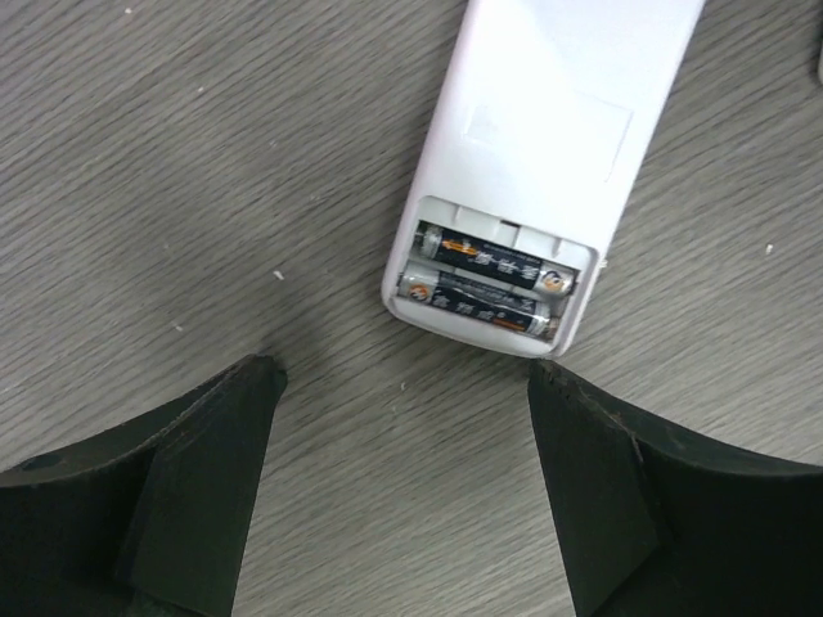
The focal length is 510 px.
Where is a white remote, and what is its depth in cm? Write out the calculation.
Location: (540, 142)
Edge pixels: (432, 121), (632, 188)
Apparent size = sqrt((632 - 432)^2 + (188 - 121)^2) = 211 px
Actual size: about 5.2 cm
Distance = focal length * actual size / apparent size = 510 * 5.2 / 211 = 12.6 cm
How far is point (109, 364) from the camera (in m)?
0.151
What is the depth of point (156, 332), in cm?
14.9
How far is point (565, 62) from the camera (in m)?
0.122
